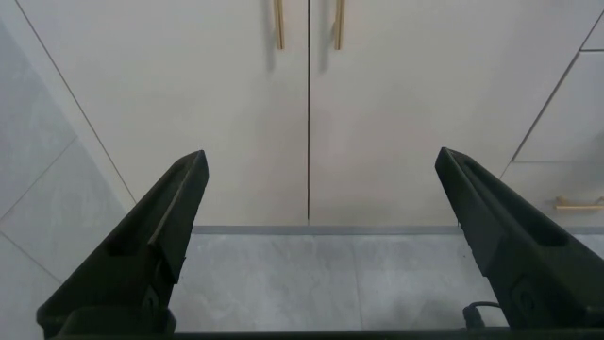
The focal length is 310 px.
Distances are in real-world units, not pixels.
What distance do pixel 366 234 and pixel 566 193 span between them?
0.459 metres

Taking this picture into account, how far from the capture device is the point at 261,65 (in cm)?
45.7

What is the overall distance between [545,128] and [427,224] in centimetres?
30.9

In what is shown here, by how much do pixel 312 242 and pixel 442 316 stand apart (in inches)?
13.51

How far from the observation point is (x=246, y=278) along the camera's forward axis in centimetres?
75.5

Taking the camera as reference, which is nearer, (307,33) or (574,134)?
(307,33)

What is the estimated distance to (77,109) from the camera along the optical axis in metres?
0.499

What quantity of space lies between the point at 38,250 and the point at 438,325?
768 mm

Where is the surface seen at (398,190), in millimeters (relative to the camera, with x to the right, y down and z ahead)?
(205, 37, 652)

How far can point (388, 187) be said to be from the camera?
646 millimetres

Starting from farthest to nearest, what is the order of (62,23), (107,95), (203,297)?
1. (203,297)
2. (107,95)
3. (62,23)

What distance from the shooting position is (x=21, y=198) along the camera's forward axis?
1.448ft

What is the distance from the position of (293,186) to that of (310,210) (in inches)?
3.31

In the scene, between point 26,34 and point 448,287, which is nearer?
point 26,34

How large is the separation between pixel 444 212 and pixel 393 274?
192 millimetres

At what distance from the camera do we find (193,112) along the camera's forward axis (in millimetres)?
511

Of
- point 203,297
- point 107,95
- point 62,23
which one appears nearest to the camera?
point 62,23

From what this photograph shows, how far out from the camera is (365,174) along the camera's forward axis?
619 millimetres

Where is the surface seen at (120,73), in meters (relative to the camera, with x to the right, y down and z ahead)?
(-0.272, -0.149, 0.460)

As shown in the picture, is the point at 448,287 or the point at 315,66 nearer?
the point at 315,66

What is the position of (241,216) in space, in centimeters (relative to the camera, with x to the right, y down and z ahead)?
(-13.8, 10.0, 70.3)

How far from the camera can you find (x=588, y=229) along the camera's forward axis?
830 mm

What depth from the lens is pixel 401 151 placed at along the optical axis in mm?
578
